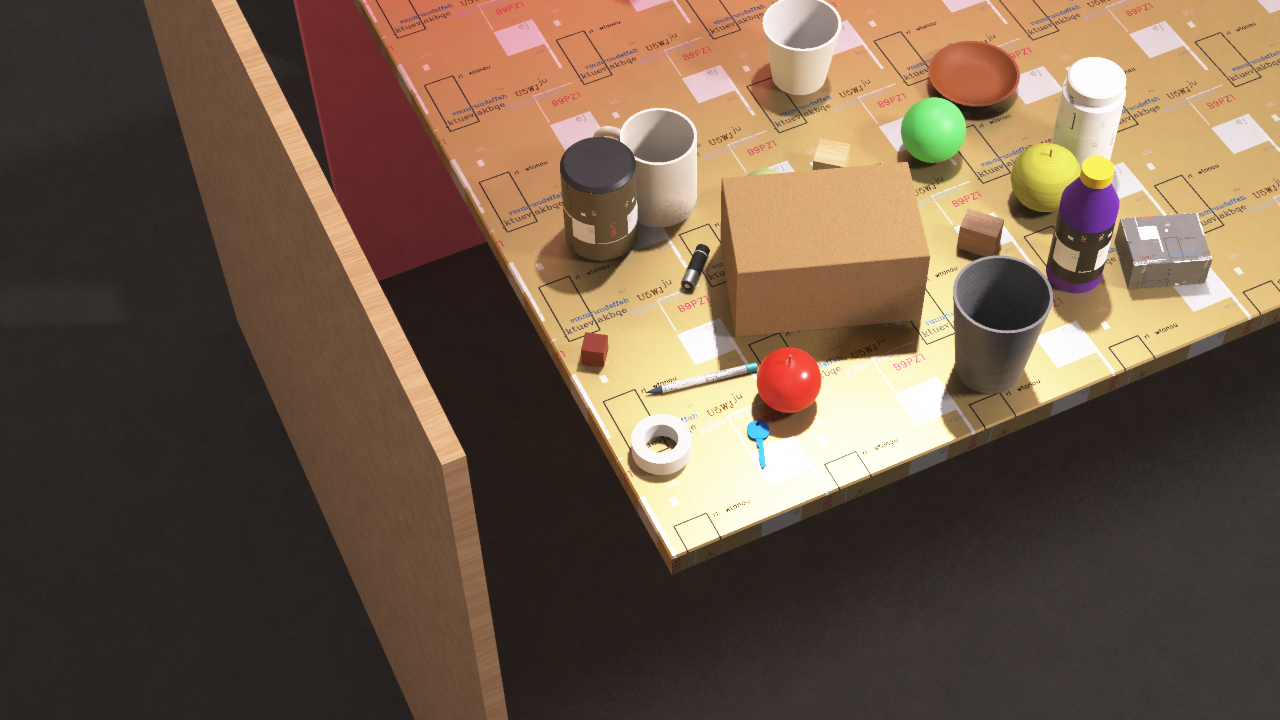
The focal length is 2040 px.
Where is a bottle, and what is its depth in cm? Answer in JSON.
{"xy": [1084, 228], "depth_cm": 193.5}
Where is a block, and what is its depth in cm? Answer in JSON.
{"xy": [980, 233], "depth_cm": 201.9}
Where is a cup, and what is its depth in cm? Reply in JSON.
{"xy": [800, 43], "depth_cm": 219.9}
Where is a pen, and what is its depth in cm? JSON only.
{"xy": [705, 378], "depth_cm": 195.1}
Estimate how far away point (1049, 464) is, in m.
2.910
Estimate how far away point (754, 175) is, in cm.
198.2
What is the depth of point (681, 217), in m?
2.073
